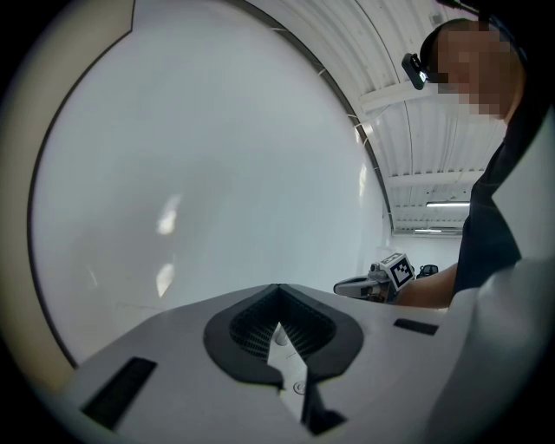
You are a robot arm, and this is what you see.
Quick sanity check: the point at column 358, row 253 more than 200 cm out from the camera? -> no
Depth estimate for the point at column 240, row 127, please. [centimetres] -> Close to 38.6 cm.
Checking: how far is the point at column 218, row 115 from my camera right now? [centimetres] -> That's 33.0 cm.
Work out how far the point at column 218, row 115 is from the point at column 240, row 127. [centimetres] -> 8.6 cm
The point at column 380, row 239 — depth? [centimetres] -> Somewhere near 236.7 cm.
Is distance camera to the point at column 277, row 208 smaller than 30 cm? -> no
